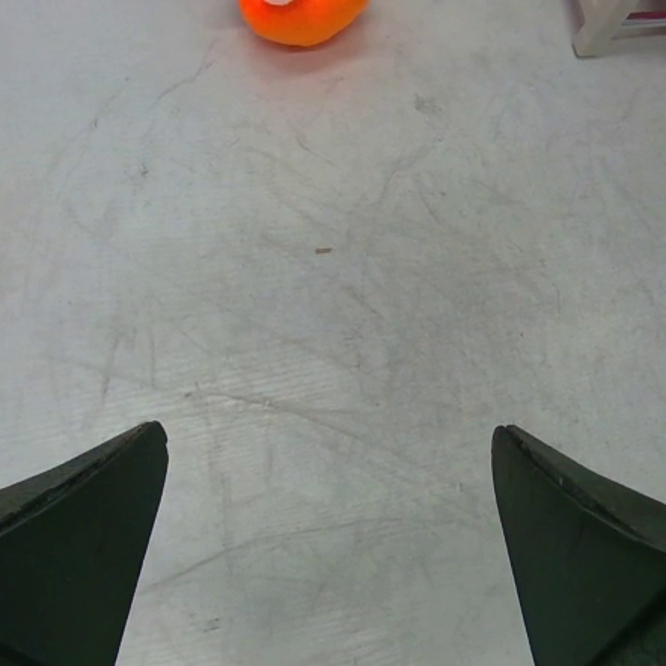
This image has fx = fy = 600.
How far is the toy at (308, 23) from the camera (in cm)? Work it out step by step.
Physical size ≈ 6.4 cm
Edge pixels: (247, 23), (350, 23)
Size in pixels = 350 - 247 = 103 px
Depth = focal length · physical size / size in pixels = 600 · 6.4 / 103 = 37.3 cm
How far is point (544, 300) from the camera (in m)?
0.39
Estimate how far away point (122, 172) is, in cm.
36.9
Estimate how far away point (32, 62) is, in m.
0.37
